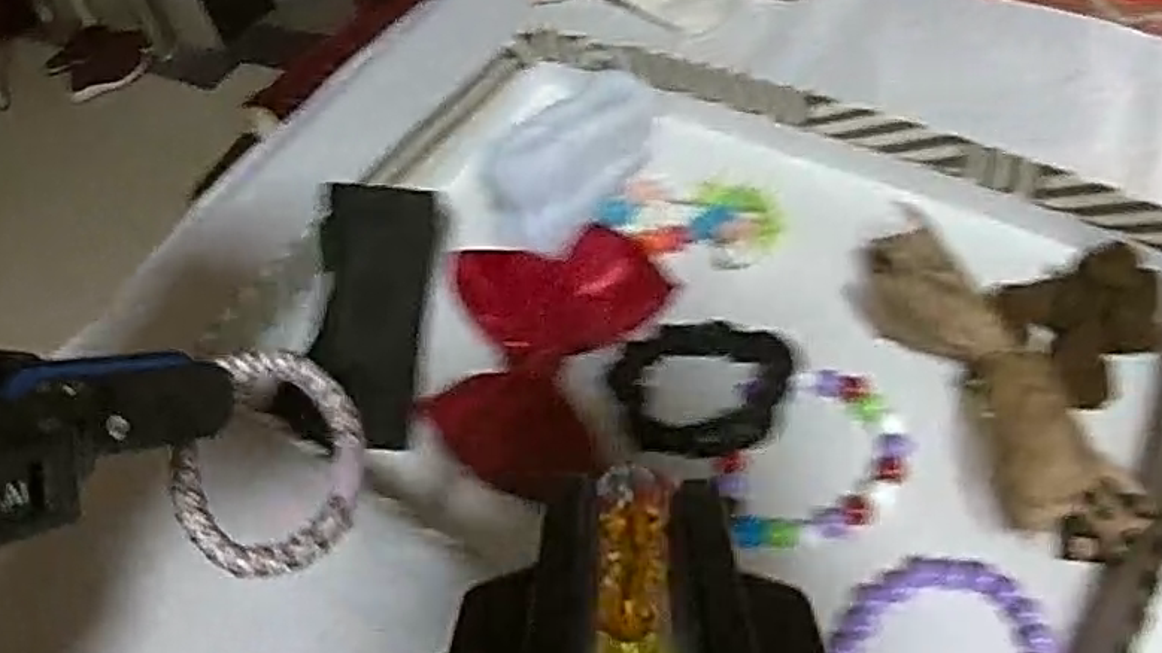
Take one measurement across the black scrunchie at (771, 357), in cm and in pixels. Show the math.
Real size: about 6.3 cm
Edges: (610, 390), (788, 390)
Size in the image = 788 - 610 = 178 px
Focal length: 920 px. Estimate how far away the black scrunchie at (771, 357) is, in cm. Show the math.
Depth = focal length * real size / size in the image = 920 * 6.3 / 178 = 32.6 cm
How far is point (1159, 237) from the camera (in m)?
0.304
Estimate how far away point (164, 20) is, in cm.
211.2
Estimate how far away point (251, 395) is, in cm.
22.3
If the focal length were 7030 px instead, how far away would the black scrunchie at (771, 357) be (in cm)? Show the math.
Depth = focal length * real size / size in the image = 7030 * 6.3 / 178 = 248.8 cm
